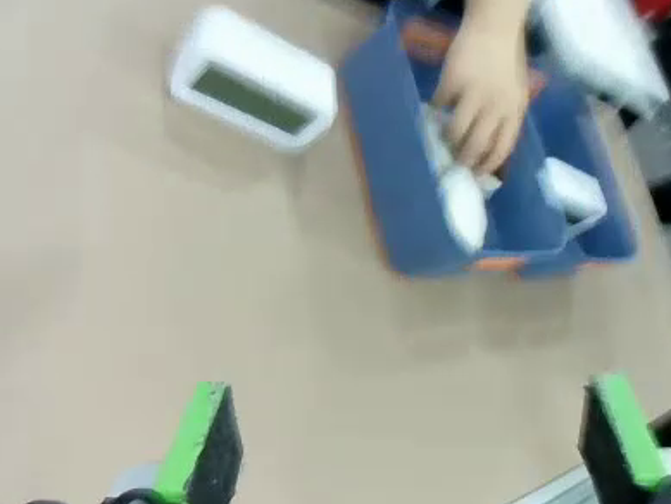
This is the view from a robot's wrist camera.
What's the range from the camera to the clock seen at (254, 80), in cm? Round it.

48 centimetres

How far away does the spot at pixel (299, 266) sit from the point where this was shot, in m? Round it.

0.53 metres

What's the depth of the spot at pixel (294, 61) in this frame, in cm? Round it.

51 centimetres

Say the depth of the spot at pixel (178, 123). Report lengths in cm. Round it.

50 centimetres

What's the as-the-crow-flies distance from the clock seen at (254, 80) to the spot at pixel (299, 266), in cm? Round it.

16 centimetres

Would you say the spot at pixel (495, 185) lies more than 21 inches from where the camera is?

yes

